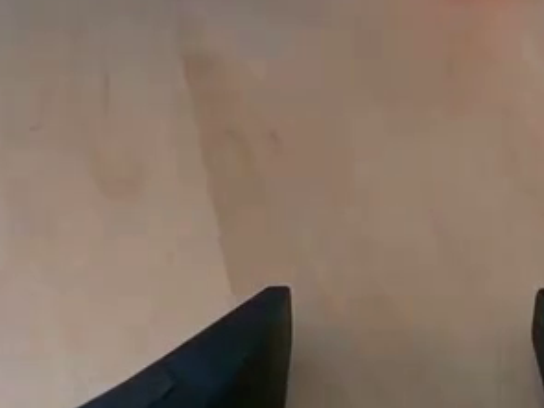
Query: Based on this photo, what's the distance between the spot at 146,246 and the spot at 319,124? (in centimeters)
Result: roughly 5.0 centimeters
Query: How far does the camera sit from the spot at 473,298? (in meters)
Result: roughly 0.114 meters
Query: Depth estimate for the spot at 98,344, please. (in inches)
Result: roughly 4.7 inches
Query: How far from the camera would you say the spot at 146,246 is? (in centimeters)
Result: roughly 13.3 centimeters
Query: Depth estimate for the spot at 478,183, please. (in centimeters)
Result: roughly 13.0 centimeters
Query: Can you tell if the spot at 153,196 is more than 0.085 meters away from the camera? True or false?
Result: true
